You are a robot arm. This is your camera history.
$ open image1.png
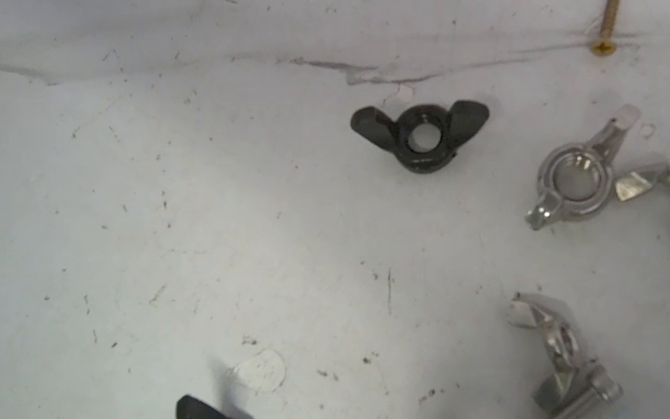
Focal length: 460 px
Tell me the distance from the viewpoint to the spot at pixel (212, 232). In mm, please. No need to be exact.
about 165 millimetres
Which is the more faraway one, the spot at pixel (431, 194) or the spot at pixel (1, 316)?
the spot at pixel (1, 316)
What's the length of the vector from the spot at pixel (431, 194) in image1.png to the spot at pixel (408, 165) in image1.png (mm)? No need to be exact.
about 11 millimetres
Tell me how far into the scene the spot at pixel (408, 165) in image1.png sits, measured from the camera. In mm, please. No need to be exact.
about 141 millimetres
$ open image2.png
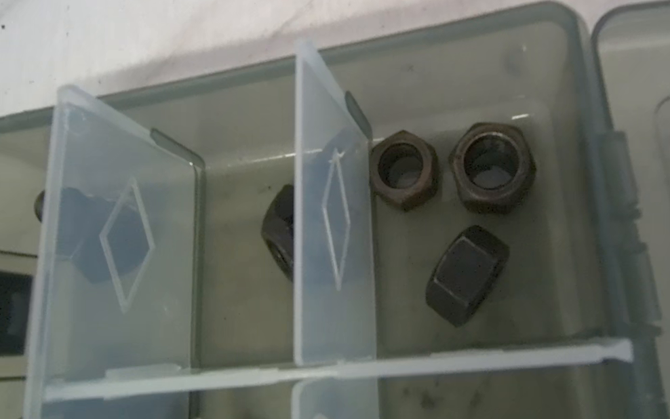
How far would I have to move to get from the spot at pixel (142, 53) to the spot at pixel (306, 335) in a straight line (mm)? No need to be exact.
about 162 millimetres
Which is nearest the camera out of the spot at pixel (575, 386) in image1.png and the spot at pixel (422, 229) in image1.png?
the spot at pixel (575, 386) in image1.png
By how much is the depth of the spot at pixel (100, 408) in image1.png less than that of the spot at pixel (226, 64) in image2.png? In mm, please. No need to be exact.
31 millimetres
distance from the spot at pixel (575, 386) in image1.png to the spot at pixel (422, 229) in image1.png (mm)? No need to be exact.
about 58 millimetres
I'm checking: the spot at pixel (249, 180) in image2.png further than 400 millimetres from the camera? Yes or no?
no
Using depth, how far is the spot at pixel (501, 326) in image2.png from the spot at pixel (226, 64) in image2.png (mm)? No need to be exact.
about 142 millimetres
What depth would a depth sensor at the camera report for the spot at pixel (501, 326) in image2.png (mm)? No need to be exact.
about 130 millimetres
